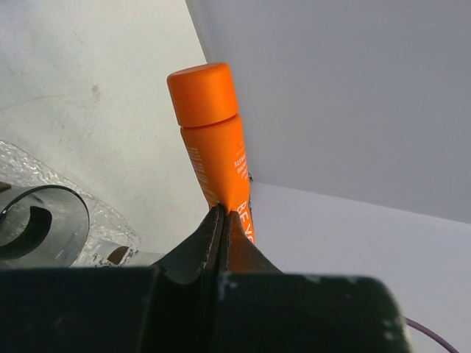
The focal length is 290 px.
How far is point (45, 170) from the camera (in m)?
0.34
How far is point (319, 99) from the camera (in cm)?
62.8
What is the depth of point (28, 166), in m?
0.32
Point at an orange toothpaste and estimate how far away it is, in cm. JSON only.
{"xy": [202, 90], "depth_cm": 11.6}
